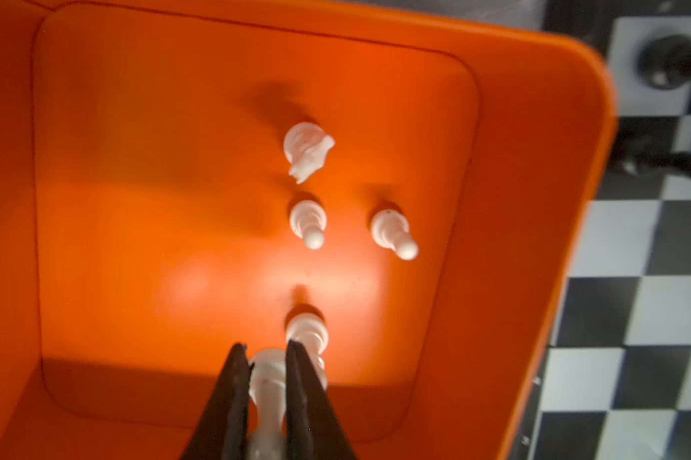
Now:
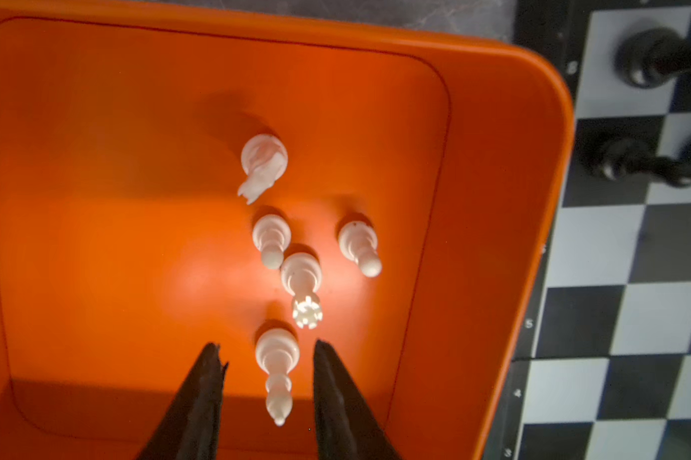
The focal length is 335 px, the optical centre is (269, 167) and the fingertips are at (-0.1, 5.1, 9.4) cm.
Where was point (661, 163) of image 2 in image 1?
[681, 158]
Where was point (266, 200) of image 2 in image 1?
[307, 185]
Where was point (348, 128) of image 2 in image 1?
[385, 119]
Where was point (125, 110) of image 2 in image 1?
[176, 95]
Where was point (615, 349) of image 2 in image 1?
[630, 340]
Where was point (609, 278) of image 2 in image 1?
[626, 270]
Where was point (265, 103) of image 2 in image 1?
[309, 91]
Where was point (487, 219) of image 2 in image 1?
[521, 203]
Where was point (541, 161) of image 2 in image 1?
[581, 147]
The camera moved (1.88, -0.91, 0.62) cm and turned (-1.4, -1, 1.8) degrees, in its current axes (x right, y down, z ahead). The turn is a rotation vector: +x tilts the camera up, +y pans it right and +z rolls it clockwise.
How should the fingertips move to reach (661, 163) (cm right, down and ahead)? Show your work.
Same point in image 1: (681, 158)
Lens distortion: small
Corrected for the turn = (681, 158) rotated by (1.4, 1, -1.8) degrees = (696, 136)
Disparity in x = 696 - 661 = 35 px
Pixels from centre = 696 - 269 = 427 px
Depth = (focal length * move right - pixels from centre * move ahead) / disparity = (335 * 1.88 - 427 * 0.62) / 35 = (629.8 - 264.74) / 35 = 365.06 / 35 = 10.4 cm
Right of the camera = (x - centre x) * depth / focal length = (661 - 269) * 10.4 / 335 = 12.2 cm
Down from the camera = (y - centre y) * depth / focal length = (163 - 167) * 10.4 / 335 = -0.1 cm
From the fingertips = (right, down, depth) - fingertips = (12.2, -0.1, 10.4) - (-0.1, 5.1, 9.4) = (12.3, -5.2, 1.0) cm
If I closed now, would that point be between the fingertips? no
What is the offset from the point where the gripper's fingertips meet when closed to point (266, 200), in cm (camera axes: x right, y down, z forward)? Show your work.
Same point in image 1: (307, 185)
Lens distortion: small
Corrected for the turn = (307, 185) rotated by (1.4, 1, -1.8) degrees = (313, 176)
Disparity in x = 313 - 266 = 47 px
Pixels from centre = 313 - 269 = 44 px
Depth = (focal length * move right - pixels from centre * move ahead) / disparity = (335 * 1.88 - 44 * 0.62) / 47 = (629.8 - 27.28) / 47 = 602.52 / 47 = 12.8 cm
Right of the camera = (x - centre x) * depth / focal length = (266 - 269) * 12.8 / 335 = -0.1 cm
Down from the camera = (y - centre y) * depth / focal length = (200 - 167) * 12.8 / 335 = 1.3 cm
From the fingertips = (right, down, depth) - fingertips = (-0.1, 1.3, 12.8) - (-0.1, 5.1, 9.4) = (0.0, -3.8, 3.4) cm
If I closed now, would that point be between the fingertips? no
